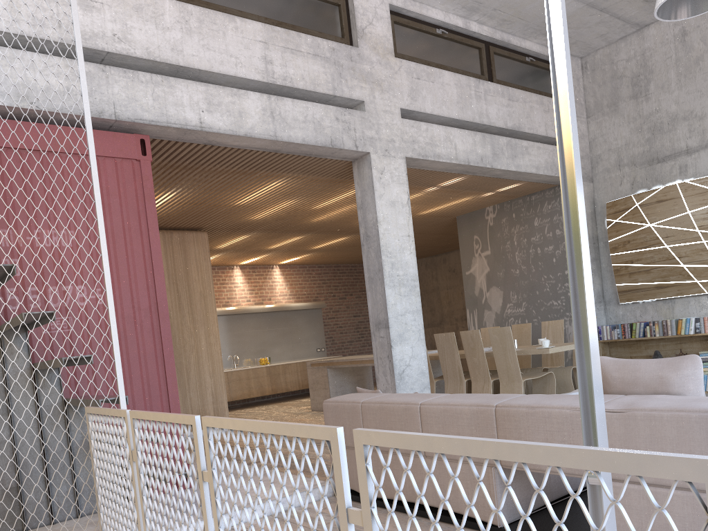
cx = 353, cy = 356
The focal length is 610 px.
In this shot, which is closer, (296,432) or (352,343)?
(296,432)

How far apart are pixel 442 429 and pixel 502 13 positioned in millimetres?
6316

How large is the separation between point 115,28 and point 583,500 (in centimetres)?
515

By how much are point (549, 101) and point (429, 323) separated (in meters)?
8.72

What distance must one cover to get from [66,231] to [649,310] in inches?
305

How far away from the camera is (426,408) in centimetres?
390

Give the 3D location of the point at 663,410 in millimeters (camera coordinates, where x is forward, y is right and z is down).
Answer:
(2716, 1386, 240)

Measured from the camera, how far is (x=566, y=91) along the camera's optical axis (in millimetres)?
2249

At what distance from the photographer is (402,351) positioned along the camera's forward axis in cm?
680

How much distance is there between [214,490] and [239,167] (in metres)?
5.13

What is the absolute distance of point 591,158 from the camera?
30.6 ft

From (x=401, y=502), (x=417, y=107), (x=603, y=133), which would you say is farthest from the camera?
(x=603, y=133)

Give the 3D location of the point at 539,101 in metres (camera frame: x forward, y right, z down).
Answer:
(8.59, 2.63, -3.62)

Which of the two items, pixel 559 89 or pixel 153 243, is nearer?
pixel 559 89

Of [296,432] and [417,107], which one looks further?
[417,107]

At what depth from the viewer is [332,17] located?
6.55 m

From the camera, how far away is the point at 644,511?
2.81m

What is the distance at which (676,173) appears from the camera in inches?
330

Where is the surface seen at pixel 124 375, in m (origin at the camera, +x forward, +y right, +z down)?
(5.07, -1.92, 0.16)

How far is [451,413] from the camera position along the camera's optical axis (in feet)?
12.2

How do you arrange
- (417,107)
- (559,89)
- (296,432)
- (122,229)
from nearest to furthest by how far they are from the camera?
1. (296,432)
2. (559,89)
3. (122,229)
4. (417,107)

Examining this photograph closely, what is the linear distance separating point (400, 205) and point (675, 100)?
4.48 metres

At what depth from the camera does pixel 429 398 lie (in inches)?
159
